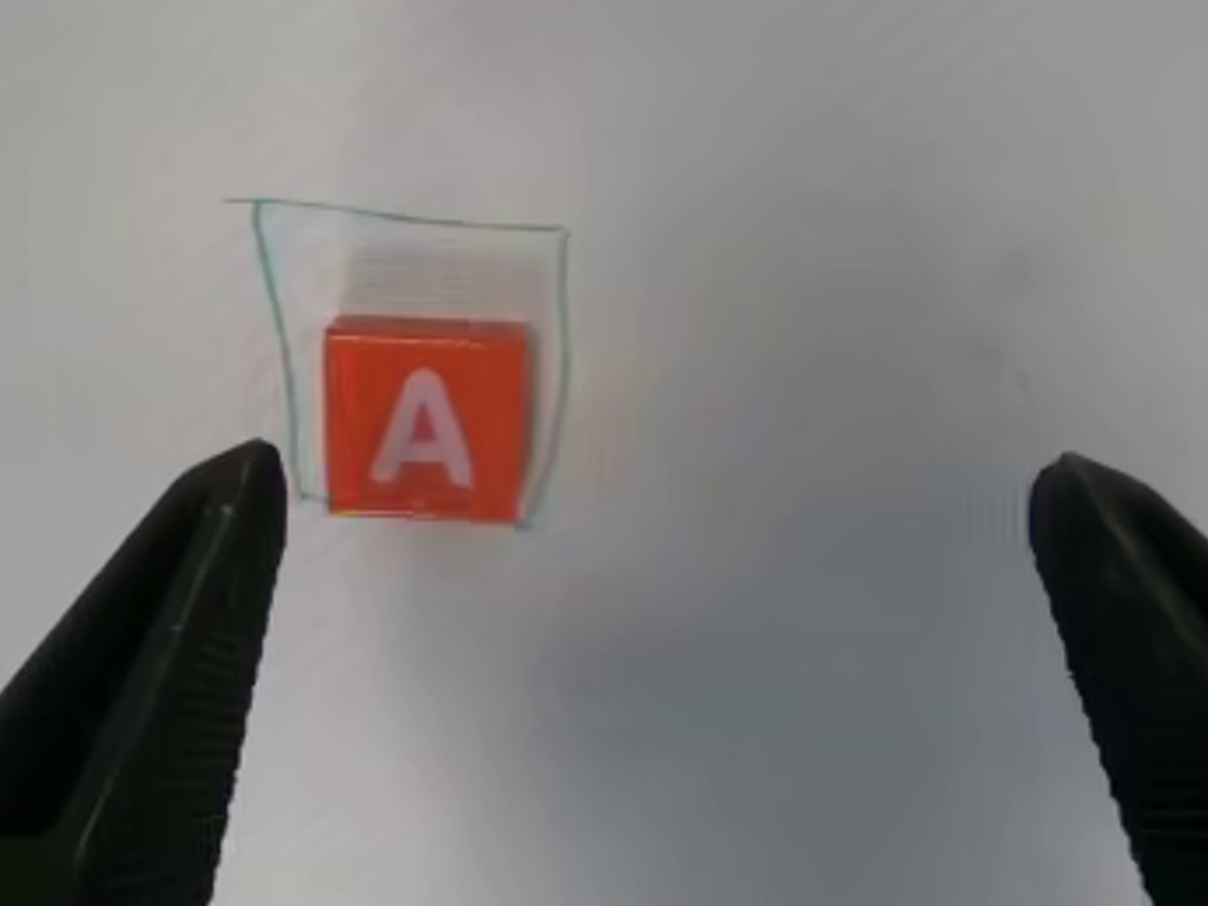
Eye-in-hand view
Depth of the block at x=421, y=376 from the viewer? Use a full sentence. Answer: In camera coordinates, the block at x=421, y=376 has a depth of 17 centimeters.
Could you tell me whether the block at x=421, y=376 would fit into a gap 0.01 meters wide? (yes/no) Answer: No
